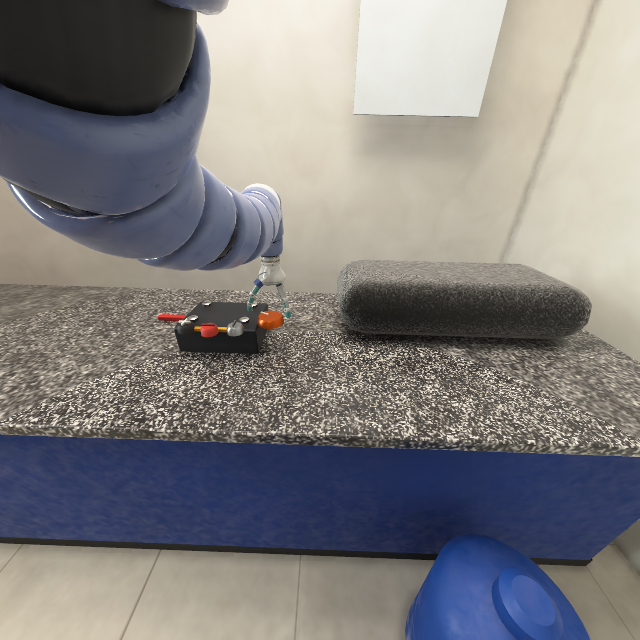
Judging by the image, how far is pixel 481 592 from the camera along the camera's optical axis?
2.127 feet

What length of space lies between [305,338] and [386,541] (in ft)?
2.85

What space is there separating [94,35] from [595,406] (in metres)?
1.13

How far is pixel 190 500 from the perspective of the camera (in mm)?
927

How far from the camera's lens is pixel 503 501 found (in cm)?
88.3

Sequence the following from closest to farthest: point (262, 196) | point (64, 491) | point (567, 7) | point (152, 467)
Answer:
point (262, 196), point (152, 467), point (64, 491), point (567, 7)

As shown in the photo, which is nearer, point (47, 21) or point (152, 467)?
point (47, 21)

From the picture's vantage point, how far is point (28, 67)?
0.284 feet

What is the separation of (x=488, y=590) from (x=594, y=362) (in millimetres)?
807

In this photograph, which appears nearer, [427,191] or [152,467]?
[152,467]

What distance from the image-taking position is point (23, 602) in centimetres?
97.8

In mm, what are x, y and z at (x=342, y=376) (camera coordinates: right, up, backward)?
(71, -180, -833)

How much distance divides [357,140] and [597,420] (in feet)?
5.73

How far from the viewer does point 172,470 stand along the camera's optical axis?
2.763 ft

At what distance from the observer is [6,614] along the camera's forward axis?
95.1 centimetres

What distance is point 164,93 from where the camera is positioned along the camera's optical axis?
116 millimetres

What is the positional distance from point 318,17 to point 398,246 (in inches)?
52.16

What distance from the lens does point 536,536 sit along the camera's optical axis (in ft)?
3.25

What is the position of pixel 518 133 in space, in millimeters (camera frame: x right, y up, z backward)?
(1208, 1135, -1596)

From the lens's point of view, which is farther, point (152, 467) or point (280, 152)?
point (280, 152)

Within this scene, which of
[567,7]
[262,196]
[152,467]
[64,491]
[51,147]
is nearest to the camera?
[51,147]

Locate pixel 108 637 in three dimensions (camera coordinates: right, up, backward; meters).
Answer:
(-0.733, -1.101, -0.909)

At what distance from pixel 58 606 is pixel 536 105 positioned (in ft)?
10.70
